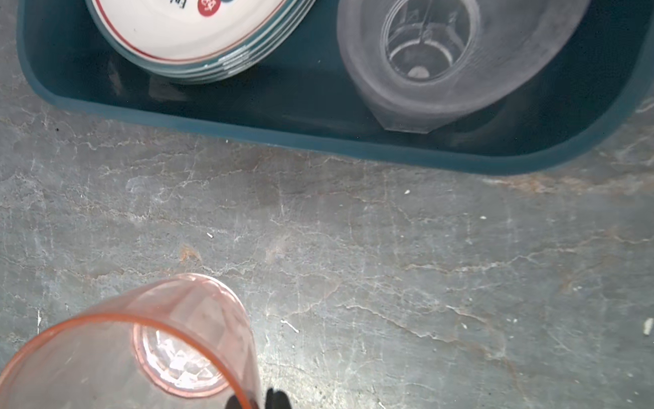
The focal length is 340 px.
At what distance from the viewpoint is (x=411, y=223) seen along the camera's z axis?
244 mm

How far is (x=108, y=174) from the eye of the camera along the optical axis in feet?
0.890

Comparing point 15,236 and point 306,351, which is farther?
point 15,236

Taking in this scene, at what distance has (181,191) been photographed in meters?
0.263

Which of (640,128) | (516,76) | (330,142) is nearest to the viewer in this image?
(516,76)

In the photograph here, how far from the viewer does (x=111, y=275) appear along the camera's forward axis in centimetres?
27.1

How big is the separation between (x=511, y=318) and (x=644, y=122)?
0.407ft

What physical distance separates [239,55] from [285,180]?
8.6 centimetres

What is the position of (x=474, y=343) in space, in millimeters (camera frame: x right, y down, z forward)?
(91, 84, 239)

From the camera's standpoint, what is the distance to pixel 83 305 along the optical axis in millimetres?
274

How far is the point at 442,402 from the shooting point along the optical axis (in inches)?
9.48

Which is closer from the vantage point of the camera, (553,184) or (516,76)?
(516,76)

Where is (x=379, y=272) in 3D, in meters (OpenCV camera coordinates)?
(0.034, 0.045, 0.246)

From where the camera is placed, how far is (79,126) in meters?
0.275

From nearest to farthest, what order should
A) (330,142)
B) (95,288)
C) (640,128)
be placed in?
(330,142) → (640,128) → (95,288)

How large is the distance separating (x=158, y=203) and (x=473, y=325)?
0.247m

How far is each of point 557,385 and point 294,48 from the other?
0.263 m

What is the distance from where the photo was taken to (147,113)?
0.613 feet

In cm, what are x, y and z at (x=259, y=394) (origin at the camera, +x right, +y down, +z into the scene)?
(-1.9, 5.0, 9.0)

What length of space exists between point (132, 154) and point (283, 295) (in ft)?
0.570

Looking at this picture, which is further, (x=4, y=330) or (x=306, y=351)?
(x=4, y=330)

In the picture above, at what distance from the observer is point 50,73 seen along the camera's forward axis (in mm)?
211

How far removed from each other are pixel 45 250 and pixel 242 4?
0.919 ft
